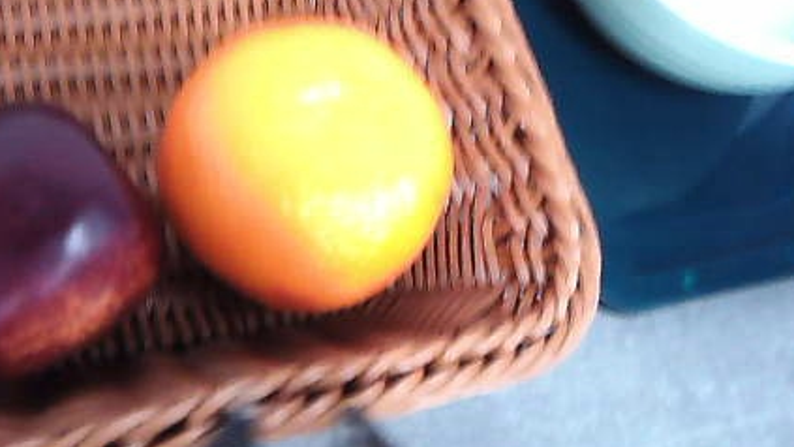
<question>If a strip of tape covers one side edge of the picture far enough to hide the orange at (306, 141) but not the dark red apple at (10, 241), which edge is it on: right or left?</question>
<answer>Right</answer>
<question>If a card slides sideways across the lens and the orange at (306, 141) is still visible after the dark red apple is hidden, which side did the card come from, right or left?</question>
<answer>Left</answer>
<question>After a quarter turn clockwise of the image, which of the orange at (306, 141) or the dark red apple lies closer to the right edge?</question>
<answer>The orange</answer>
